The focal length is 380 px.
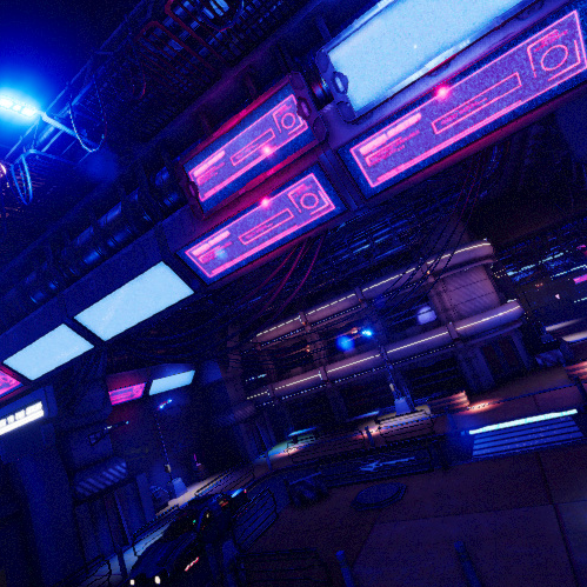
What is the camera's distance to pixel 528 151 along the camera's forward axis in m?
21.8

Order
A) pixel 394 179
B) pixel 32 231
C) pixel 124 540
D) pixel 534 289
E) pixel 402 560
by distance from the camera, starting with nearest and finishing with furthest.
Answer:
pixel 394 179 → pixel 402 560 → pixel 32 231 → pixel 124 540 → pixel 534 289

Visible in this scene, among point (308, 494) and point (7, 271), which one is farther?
point (308, 494)

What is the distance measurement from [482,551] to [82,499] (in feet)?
56.7

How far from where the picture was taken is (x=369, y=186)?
27.8ft

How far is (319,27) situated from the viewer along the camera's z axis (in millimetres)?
8028

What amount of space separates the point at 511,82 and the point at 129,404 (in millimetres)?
26304

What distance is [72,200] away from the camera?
37.5 ft

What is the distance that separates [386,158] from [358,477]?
14750 mm

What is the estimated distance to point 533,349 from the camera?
30.9m

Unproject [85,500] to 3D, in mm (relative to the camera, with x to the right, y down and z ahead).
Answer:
(-10053, 9956, 17640)

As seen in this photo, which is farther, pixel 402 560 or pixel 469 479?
pixel 469 479

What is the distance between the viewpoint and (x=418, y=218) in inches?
768

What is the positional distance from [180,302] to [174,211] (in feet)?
8.93

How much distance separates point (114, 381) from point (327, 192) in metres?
21.0

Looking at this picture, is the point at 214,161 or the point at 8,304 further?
the point at 8,304

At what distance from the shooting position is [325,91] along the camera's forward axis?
27.5ft

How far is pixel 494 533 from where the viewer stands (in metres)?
9.65

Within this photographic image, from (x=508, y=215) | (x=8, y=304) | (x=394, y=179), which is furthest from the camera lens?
(x=508, y=215)

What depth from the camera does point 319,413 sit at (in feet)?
101

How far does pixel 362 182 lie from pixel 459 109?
7.28 feet

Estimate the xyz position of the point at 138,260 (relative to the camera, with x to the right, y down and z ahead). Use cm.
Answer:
(-449, -95, 1060)

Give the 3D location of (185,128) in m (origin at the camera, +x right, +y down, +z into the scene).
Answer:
(-2.93, -4.43, 9.95)
